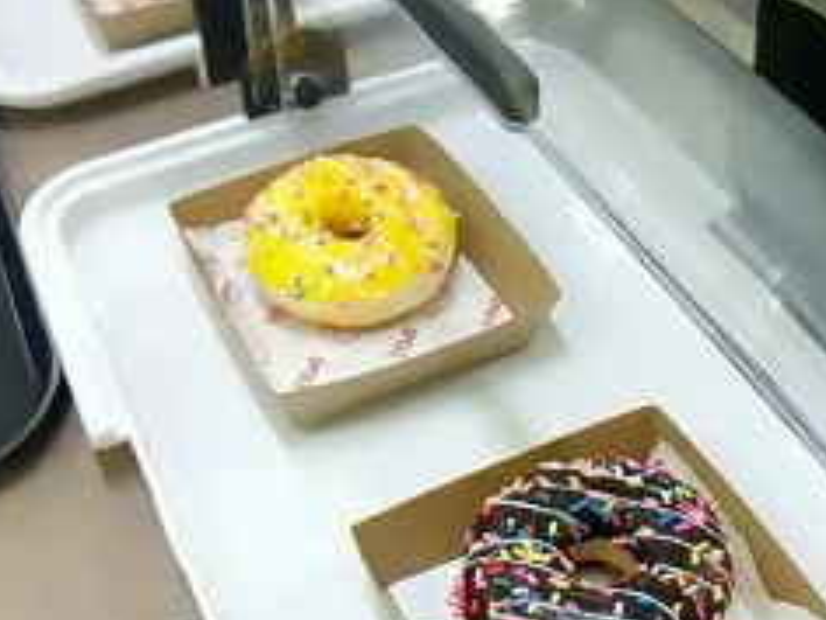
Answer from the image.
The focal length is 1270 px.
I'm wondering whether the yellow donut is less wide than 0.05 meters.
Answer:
no
